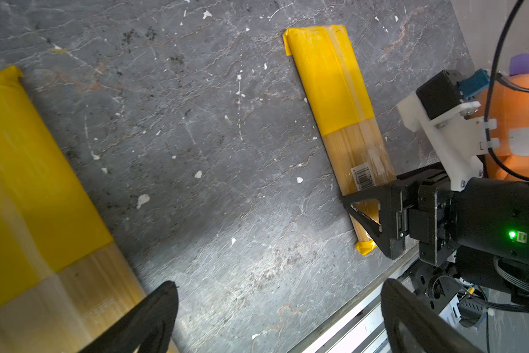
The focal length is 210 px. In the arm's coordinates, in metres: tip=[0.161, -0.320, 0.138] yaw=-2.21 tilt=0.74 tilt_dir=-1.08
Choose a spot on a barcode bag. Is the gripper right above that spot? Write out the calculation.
Barcode bag: at (319, 47)
Where the gripper would land: (233, 254)
Error right in the picture ≈ 0.092 m
Error up in the picture ≈ 0.225 m
Picture right, in the arm's axes = (cos(yaw), sin(yaw)) = (cos(-2.21), sin(-2.21)) = (-0.597, -0.803)
Picture up, in the arm's axes = (-sin(yaw), cos(yaw)) = (0.803, -0.597)
Move = error right · picture right + error up · picture up = 0.092 · (-0.597, -0.803) + 0.225 · (0.803, -0.597) = (0.126, -0.208) m
Goal = tip + move = (0.161, -0.320) + (0.126, -0.208) = (0.287, -0.528) m
Length of the move = √(0.126² + (-0.208)²) = 0.243 m
Lined up (within 0.02 m)? 0.243 ≥ 0.02, so no
